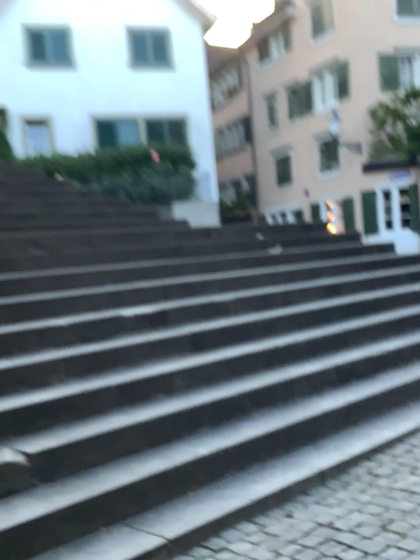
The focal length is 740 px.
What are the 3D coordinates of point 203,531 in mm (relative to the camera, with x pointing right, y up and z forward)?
(-26, -1045, 3069)

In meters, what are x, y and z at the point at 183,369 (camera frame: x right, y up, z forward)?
(-0.16, -0.55, 4.51)

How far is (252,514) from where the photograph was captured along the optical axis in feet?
10.7

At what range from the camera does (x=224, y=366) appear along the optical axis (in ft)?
15.5

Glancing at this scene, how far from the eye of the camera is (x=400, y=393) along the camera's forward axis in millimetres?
4894

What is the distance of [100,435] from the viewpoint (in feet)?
12.0

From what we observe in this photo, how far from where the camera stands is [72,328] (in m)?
4.77

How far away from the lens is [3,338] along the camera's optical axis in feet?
14.2

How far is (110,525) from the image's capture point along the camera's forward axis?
308cm

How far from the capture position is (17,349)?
4.26m

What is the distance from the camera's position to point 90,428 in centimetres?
361

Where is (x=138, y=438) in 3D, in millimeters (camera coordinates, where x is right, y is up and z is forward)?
(-359, -798, 3729)
